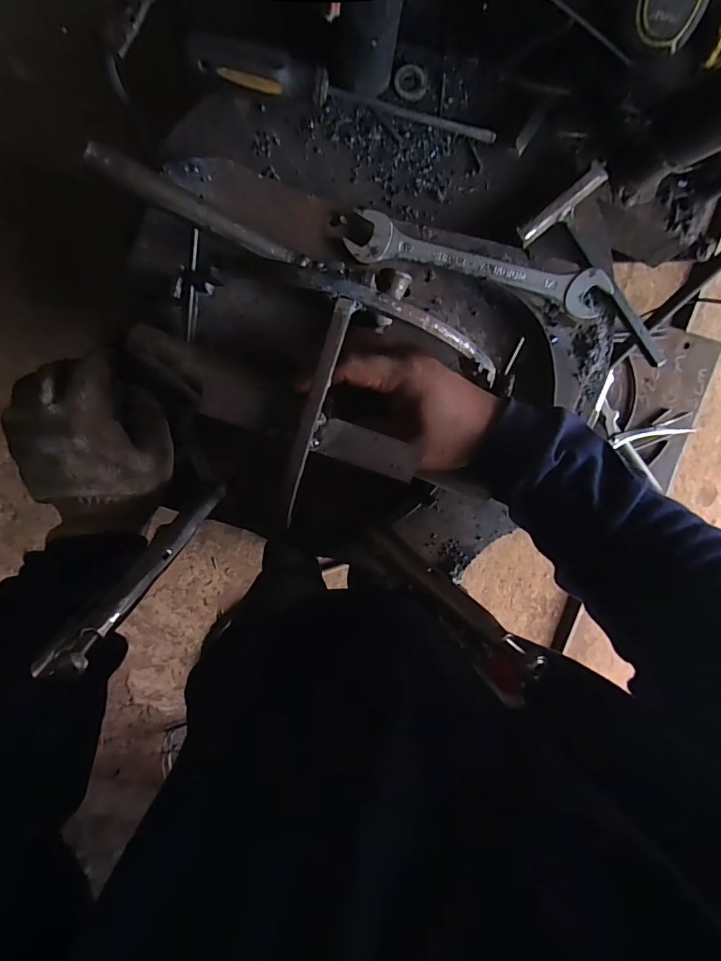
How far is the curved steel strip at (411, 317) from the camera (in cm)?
28.2
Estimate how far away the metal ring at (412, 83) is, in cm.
37.9
